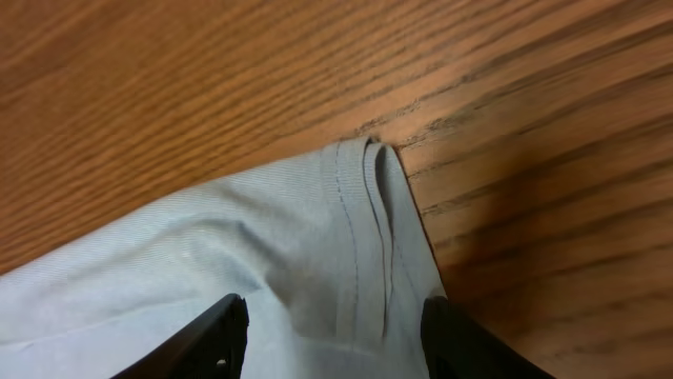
How far does the cloth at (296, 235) sit to either side of the jaws? In inches, please. Format: JSON Positive means right. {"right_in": -0.5}
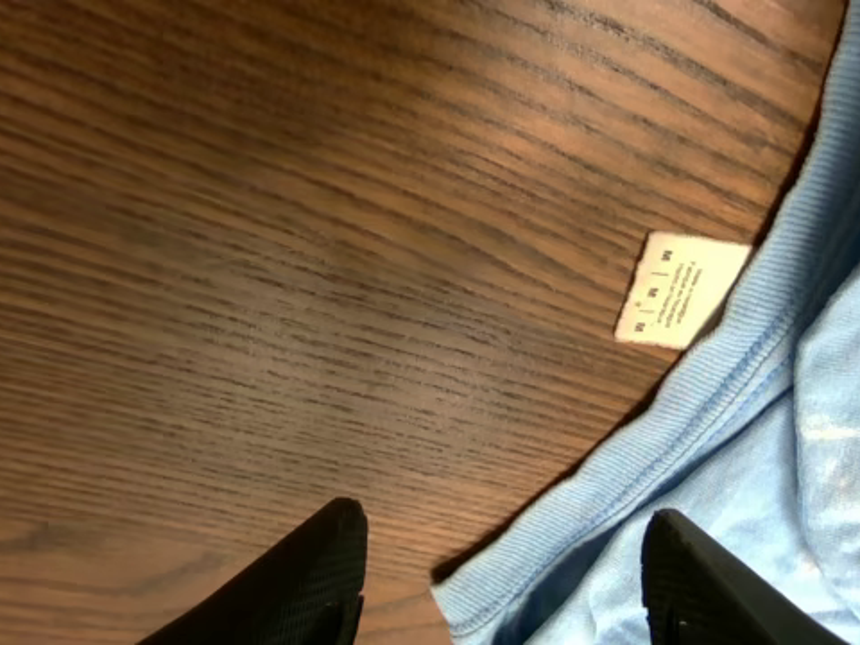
How far does the blue fabric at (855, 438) sit to either side of the jaws? In inches, please. Format: JSON Count right as positive. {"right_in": 3.7}
